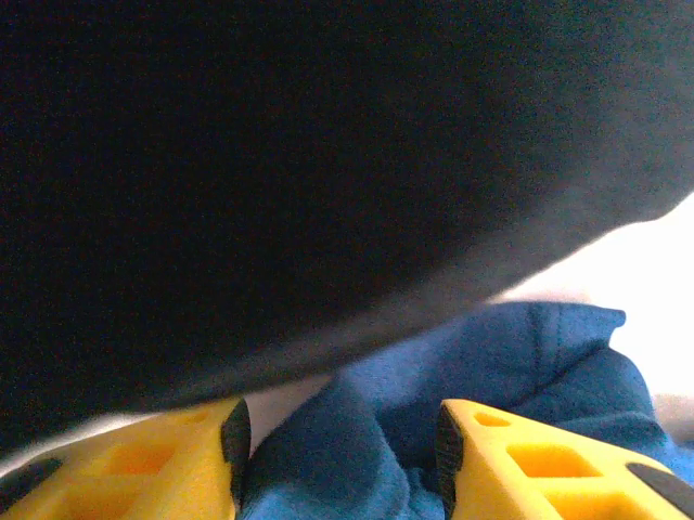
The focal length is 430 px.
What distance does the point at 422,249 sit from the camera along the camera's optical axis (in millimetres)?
121

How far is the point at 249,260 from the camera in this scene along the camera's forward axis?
0.362ft

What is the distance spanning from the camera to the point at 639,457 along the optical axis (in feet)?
0.218

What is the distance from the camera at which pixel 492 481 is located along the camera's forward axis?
66 mm

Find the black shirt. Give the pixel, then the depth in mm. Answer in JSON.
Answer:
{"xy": [271, 163], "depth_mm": 109}

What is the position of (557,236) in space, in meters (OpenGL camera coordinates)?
(0.066, 0.008, -0.129)

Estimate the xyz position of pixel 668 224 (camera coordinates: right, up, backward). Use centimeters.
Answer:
(10.5, 1.2, -13.4)

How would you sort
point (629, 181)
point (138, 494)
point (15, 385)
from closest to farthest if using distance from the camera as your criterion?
point (138, 494)
point (15, 385)
point (629, 181)

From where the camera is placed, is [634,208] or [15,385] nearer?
[15,385]

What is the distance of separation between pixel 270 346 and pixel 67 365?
5.1 cm

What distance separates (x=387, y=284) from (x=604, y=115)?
0.081m

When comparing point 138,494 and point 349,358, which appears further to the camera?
point 349,358

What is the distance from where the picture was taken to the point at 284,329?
0.116 m

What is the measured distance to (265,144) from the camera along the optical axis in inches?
4.23

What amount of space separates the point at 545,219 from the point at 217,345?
0.101m

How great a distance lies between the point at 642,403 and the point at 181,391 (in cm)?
12.1

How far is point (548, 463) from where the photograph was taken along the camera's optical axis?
2.87 inches

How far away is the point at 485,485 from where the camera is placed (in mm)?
69
